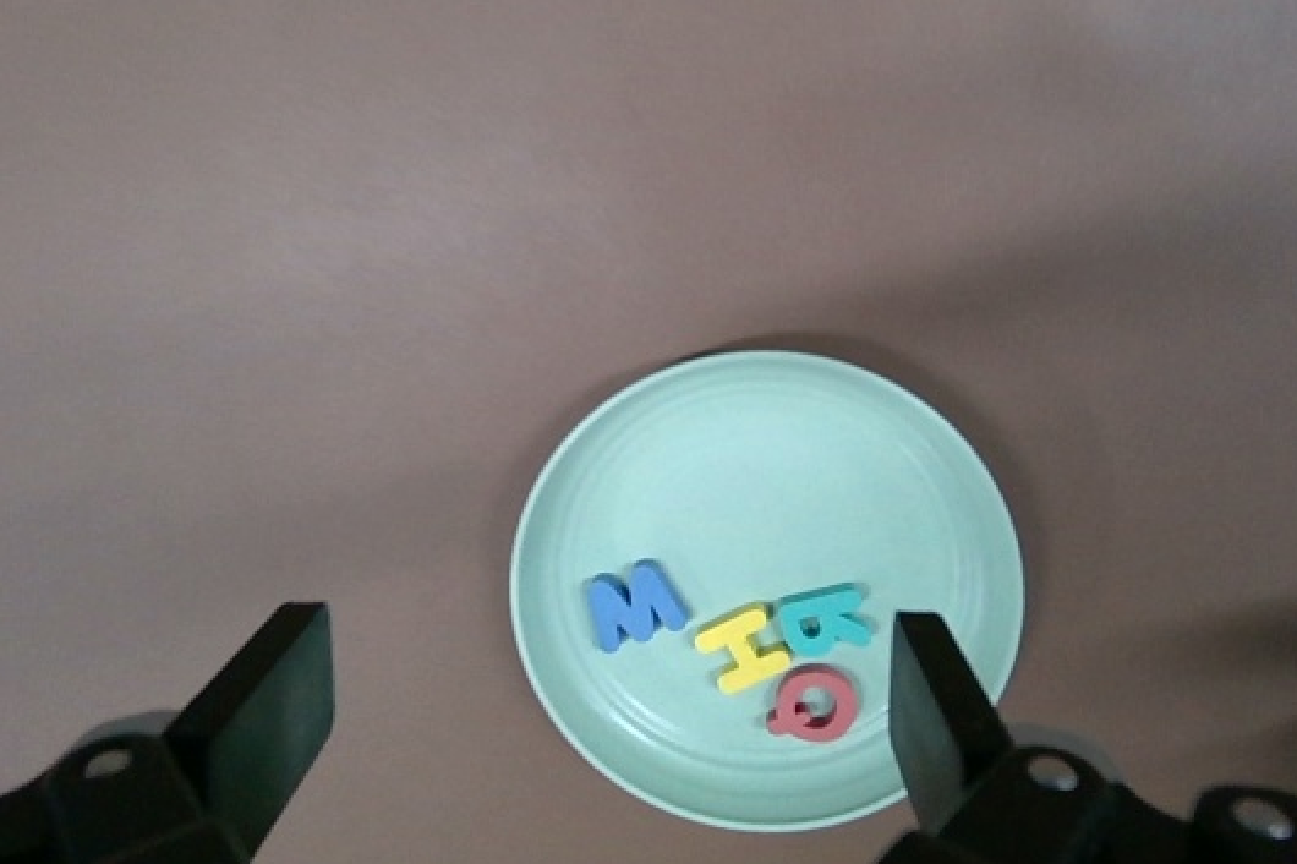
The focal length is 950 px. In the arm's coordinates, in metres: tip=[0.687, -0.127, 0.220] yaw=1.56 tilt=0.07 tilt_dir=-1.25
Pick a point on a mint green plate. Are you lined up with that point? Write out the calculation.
Mint green plate: at (772, 473)
Going straight down, the gripper lands at: (683, 400)
Error right in the picture ≈ 0.033 m
Error up in the picture ≈ -0.032 m
Picture right, in the arm's axes = (cos(yaw), sin(yaw)) = (cos(1.56), sin(1.56)) = (0.011, 1.000)
Picture up, in the arm's axes = (-sin(yaw), cos(yaw)) = (-1.000, 0.011)
Move = error right × picture right + error up × picture up = 0.033 × (0.011, 1.000) + (-0.032) × (-1.000, 0.011) = (0.032, 0.033) m
Goal = tip + move = (0.687, -0.127) + (0.032, 0.033) = (0.719, -0.094) m
Distance to move = √(0.032² + 0.033²) = 0.046 m
Lined up (within 0.02 m)? 0.046 ≥ 0.02, so no
